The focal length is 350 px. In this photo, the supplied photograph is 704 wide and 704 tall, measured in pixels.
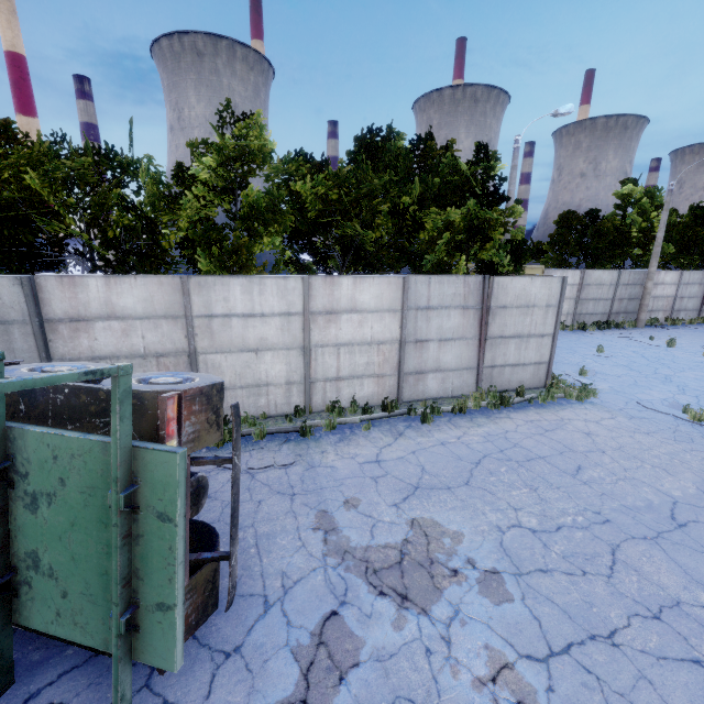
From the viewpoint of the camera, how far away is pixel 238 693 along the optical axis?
3498 mm

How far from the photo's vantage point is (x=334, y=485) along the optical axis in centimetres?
671

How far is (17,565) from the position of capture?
3.42 m

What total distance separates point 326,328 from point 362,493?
436 centimetres

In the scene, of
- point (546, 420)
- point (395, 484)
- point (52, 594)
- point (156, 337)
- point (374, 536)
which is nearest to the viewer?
point (52, 594)

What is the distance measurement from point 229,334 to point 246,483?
3.60 m

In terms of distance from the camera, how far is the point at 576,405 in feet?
35.0

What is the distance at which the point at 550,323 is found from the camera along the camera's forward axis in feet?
37.6

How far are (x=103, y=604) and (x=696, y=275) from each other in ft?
117

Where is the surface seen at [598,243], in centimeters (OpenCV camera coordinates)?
(1714, -752, 2444)

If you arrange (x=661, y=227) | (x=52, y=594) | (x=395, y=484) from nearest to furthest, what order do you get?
(x=52, y=594), (x=395, y=484), (x=661, y=227)

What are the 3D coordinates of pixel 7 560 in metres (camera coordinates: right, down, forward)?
(-3.33, 2.01, 3.40)

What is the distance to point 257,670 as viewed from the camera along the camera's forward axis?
370 cm

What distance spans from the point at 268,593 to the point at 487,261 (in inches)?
480

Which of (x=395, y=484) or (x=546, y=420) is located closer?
(x=395, y=484)

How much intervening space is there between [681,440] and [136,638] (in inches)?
451

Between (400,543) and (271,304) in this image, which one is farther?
(271,304)

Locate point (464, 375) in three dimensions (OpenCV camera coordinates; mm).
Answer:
(3538, 742, 11047)

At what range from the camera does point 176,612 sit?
3039mm

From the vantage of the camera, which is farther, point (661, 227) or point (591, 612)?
point (661, 227)

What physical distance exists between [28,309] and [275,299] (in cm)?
496

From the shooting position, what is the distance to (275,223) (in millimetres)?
9633

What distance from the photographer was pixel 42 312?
24.3 ft
